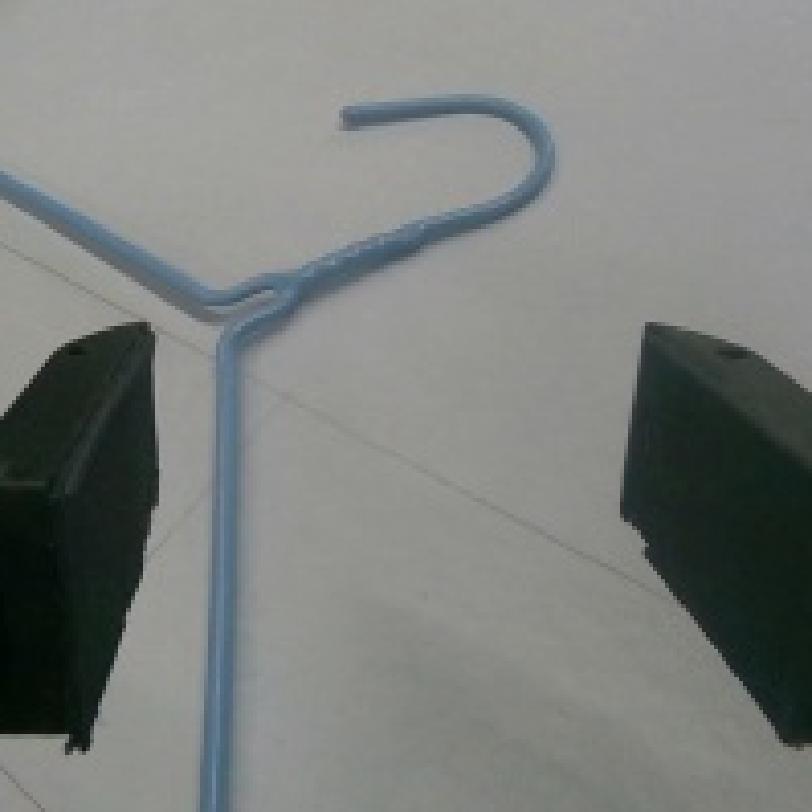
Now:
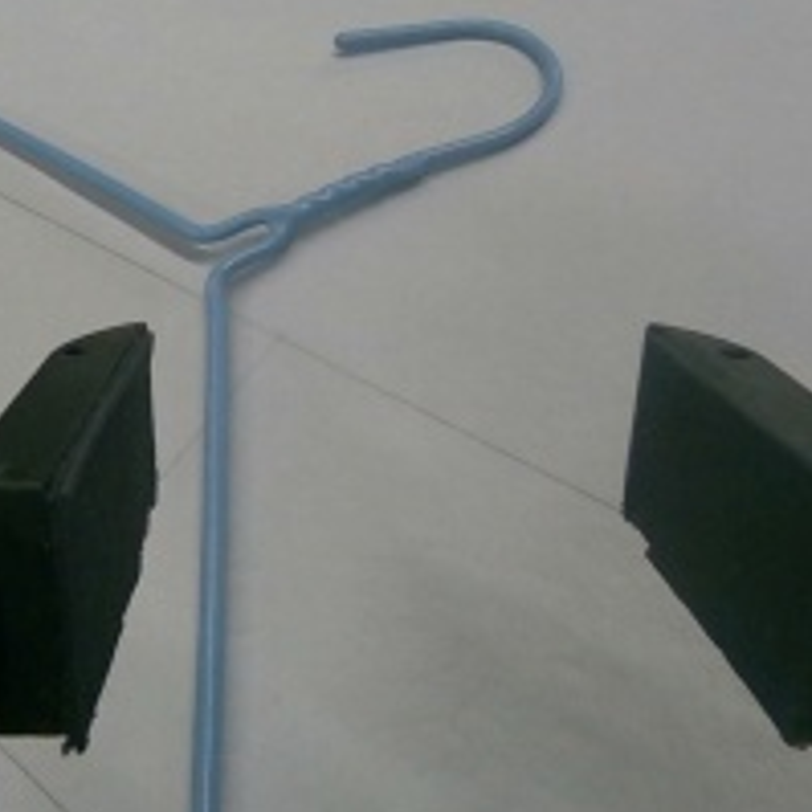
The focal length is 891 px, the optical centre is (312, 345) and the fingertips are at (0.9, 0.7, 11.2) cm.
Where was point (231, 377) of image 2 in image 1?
[240, 434]
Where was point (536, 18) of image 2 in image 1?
[530, 94]
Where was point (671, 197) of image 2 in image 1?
[657, 265]
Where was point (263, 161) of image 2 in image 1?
[272, 228]
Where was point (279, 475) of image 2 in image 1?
[284, 528]
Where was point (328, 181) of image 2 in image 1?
[333, 249]
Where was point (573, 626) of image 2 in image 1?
[559, 675]
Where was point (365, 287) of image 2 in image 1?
[367, 350]
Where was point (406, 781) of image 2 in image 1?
out of view
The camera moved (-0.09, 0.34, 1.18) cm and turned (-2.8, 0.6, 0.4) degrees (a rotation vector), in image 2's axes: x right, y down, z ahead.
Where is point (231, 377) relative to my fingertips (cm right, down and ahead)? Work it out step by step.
Same point in image 1: (240, 434)
Lens distortion: small
Without the rotation = (240, 434) rotated by (2.8, -0.6, -0.4) degrees = (231, 391)
Shift in y = 391 − 377 = 14 px
Pixels from centre = 391 − 345 = 46 px
Depth = (focal length × move down − pixels from centre × move ahead) ÷ shift = (891 × 0.34 − 46 × 1.18) ÷ 14 = (302.94 − 54.28) ÷ 14 = 248.66 ÷ 14 = 17.8 cm
Right of the camera = (x − centre x) × depth ÷ focal length = (231 − 312) × 17.8 ÷ 891 = -1.6 cm
Down from the camera = (y − centre y) × depth ÷ focal length = (377 − 345) × 17.8 ÷ 891 = 0.6 cm
Offset = (right, down, depth) − fingertips = (-1.6, 0.6, 17.8) − (0.9, 0.7, 11.2) = (-2.5, -0.1, 6.6) cm
Between the fingers? no
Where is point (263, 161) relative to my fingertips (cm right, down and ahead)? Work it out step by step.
Same point in image 1: (272, 228)
Lens distortion: small
Without the rotation = (272, 228) rotated by (2.8, -0.6, -0.4) degrees = (261, 184)
Shift in y = 184 − 161 = 23 px
Pixels from centre = 184 − 345 = -161 px
Depth = (focal length × move down − pixels from centre × move ahead) ÷ shift = (891 × 0.34 − (-161) × 1.18) ÷ 23 = (302.94 − (-189.98)) ÷ 23 = 492.92 ÷ 23 = 21.4 cm
Right of the camera = (x − centre x) × depth ÷ focal length = (263 − 312) × 21.4 ÷ 891 = -1.2 cm
Down from the camera = (y − centre y) × depth ÷ focal length = (161 − 345) × 21.4 ÷ 891 = -4.4 cm
Offset = (right, down, depth) − fingertips = (-1.2, -4.4, 21.4) − (0.9, 0.7, 11.2) = (-2.1, -5.1, 10.2) cm
Between the fingers? no
